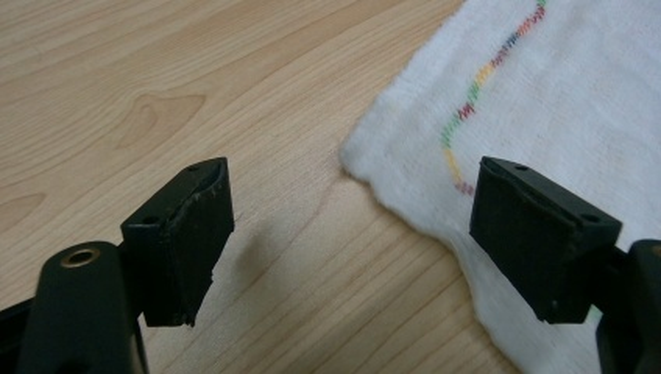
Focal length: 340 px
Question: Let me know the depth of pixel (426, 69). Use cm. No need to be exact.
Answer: ~14 cm

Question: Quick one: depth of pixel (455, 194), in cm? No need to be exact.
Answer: ~12 cm

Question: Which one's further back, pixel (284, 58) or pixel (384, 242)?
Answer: pixel (284, 58)

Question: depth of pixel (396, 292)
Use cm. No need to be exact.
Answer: ~10 cm

